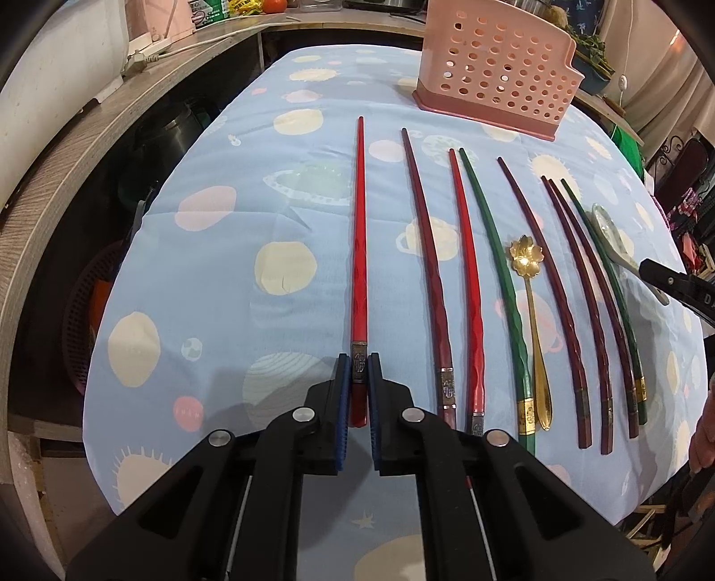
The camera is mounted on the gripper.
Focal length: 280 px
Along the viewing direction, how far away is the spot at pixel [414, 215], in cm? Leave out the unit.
16.9
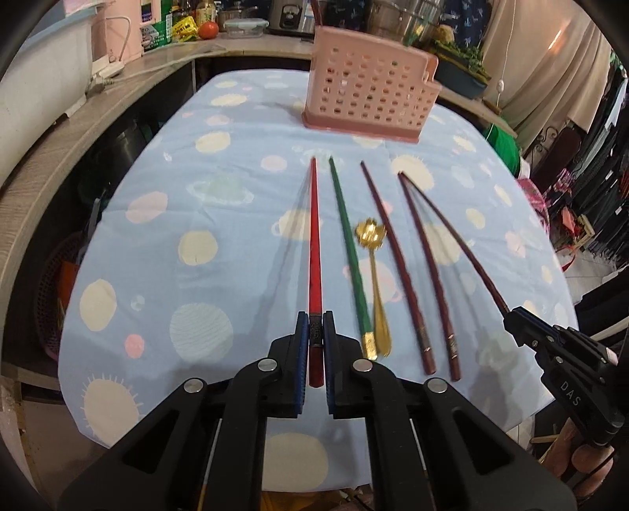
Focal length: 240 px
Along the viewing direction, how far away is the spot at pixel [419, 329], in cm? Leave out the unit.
17.5
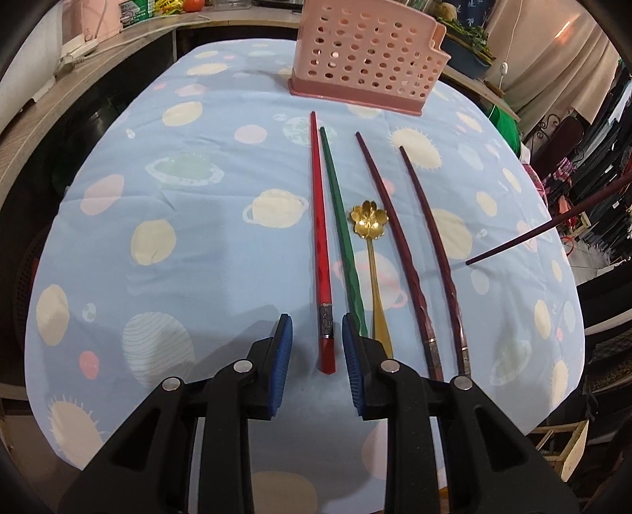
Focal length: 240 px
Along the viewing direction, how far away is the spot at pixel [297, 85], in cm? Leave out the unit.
23.1
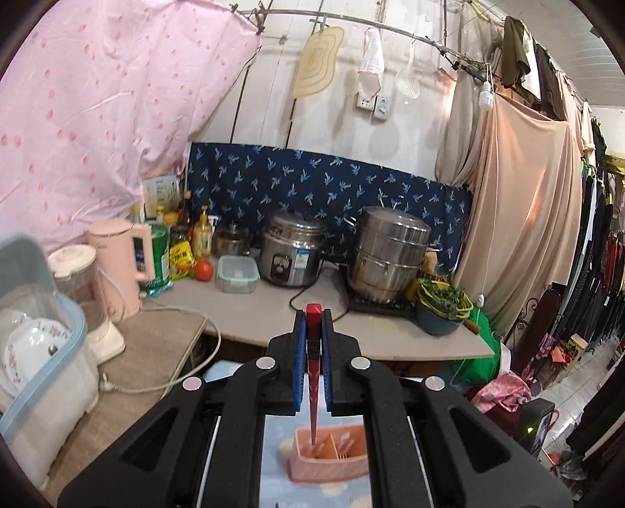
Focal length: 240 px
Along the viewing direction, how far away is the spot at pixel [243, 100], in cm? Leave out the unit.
100.3
